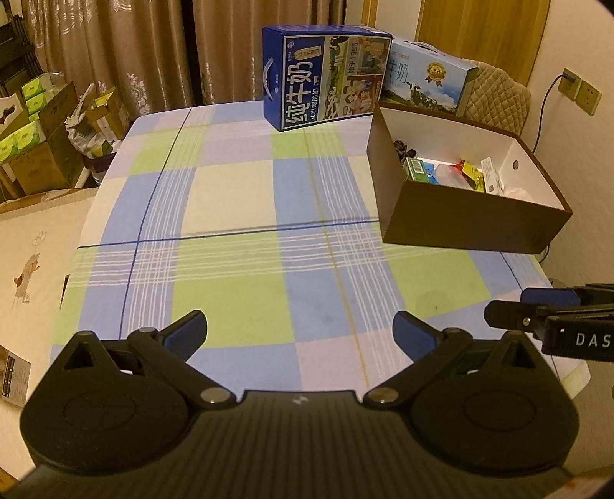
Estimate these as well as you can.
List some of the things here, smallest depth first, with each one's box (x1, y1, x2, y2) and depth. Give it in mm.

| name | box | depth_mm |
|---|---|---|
| brown open box | [367, 102, 573, 253] | 361 |
| small green box | [403, 158, 429, 183] | 440 |
| yellow snack packet | [462, 161, 485, 192] | 493 |
| blue milk carton box | [262, 25, 392, 131] | 514 |
| blue milk carton box | [382, 37, 479, 116] | 561 |
| beige quilted chair | [463, 61, 531, 136] | 687 |
| brown cardboard box | [86, 87, 129, 142] | 868 |
| brown curtain | [193, 0, 345, 104] | 1191 |

